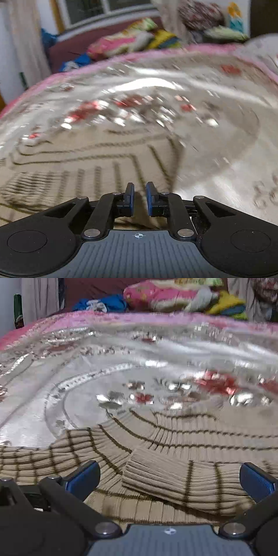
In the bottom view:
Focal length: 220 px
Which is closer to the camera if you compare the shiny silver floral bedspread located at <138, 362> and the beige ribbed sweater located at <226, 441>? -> The beige ribbed sweater is nearer.
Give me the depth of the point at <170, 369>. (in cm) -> Roughly 45.5 centimeters.
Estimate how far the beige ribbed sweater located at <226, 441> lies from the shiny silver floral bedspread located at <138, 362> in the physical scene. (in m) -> I'd say 0.296 meters.
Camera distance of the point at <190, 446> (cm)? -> Close to 25.7 centimeters.
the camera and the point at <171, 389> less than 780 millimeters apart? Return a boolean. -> true
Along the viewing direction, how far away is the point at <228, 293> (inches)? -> Roughly 63.9 inches from the viewpoint.
